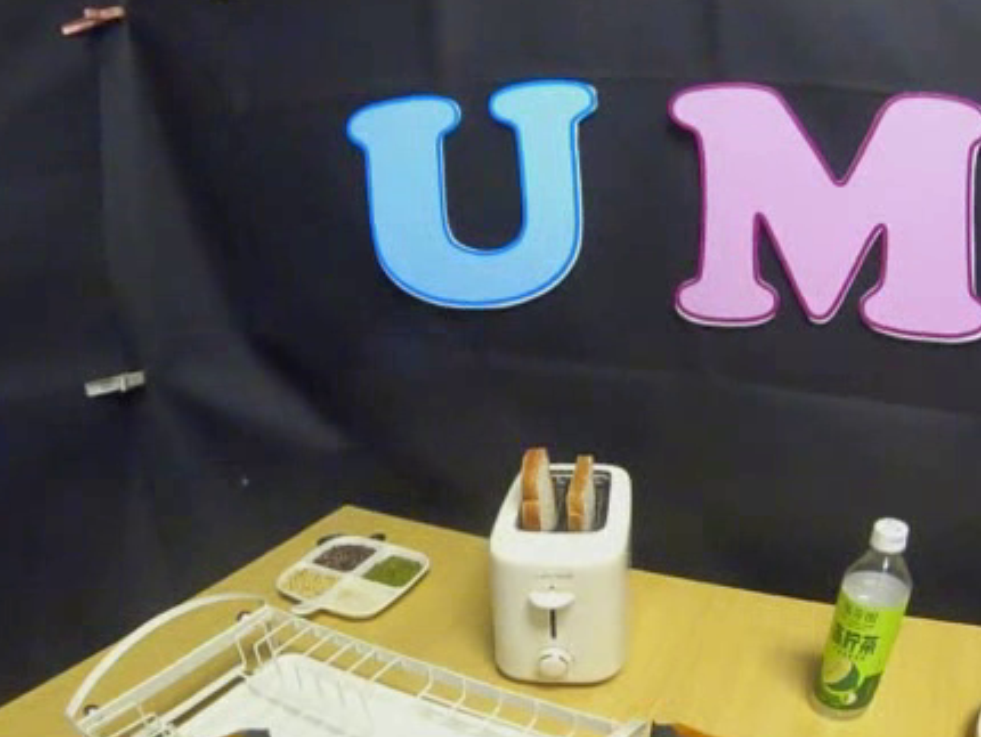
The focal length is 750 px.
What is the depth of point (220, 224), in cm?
100.3
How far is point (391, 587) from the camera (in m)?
0.82
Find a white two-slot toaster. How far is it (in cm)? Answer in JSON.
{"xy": [560, 585], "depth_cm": 61.3}
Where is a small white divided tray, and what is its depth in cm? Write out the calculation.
Position in the image: (352, 576)
Endpoints: (277, 578), (423, 578)
Span in the image = 423 − 277 = 146 px
Real span ≈ 17.4 cm
Distance = focal length × real span ÷ span in the image = 750 × 17.4 ÷ 146 = 89.4 cm
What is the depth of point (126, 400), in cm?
107.8
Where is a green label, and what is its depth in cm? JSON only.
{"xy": [865, 624], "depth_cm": 53.2}
